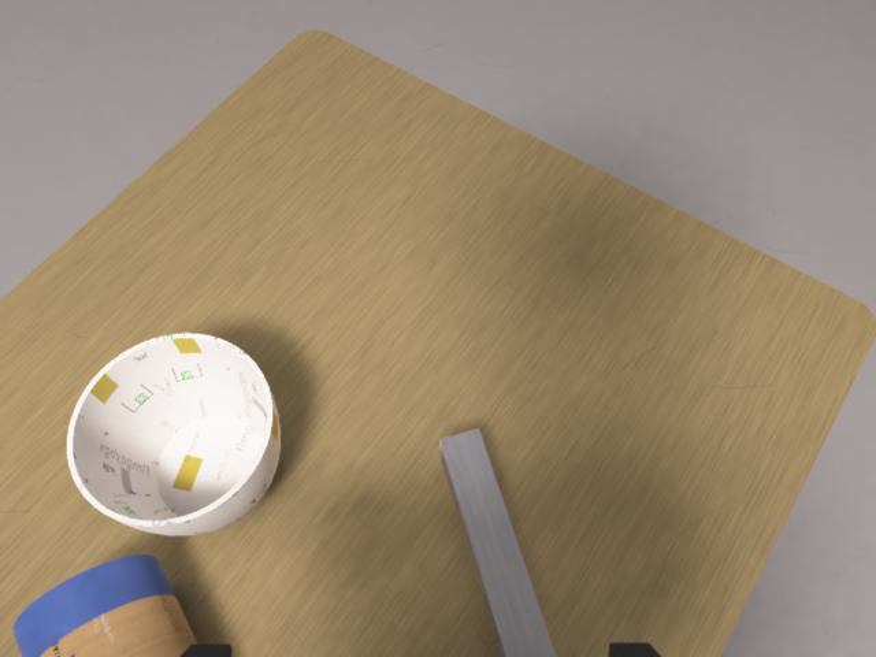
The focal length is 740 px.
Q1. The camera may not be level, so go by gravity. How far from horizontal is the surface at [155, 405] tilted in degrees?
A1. 74

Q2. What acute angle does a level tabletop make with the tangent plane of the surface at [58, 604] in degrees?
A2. 4

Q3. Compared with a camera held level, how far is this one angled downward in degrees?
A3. 62

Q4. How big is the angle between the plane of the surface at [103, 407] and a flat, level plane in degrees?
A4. 85

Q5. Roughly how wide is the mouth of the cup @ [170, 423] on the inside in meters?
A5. 0.06

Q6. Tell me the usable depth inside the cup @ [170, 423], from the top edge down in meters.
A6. 0.05

